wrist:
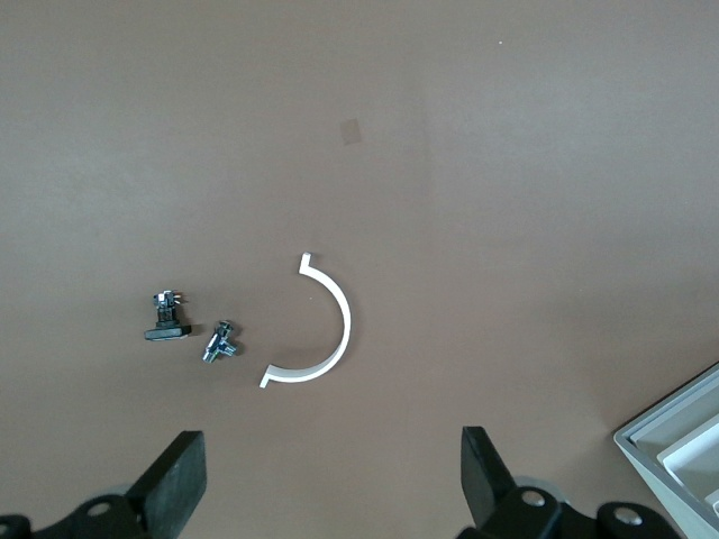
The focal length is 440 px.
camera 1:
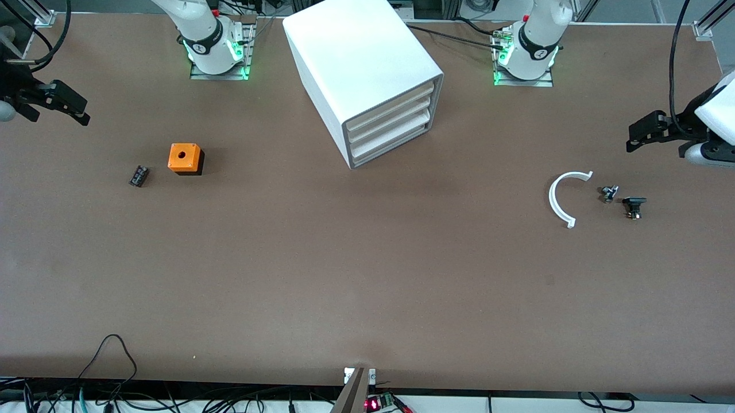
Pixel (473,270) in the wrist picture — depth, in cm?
58.5 cm
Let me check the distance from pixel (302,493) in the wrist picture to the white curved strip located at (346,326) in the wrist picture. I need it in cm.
27.1 cm
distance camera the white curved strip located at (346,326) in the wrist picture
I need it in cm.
58.7 cm
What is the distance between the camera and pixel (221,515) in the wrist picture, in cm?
65.0 cm
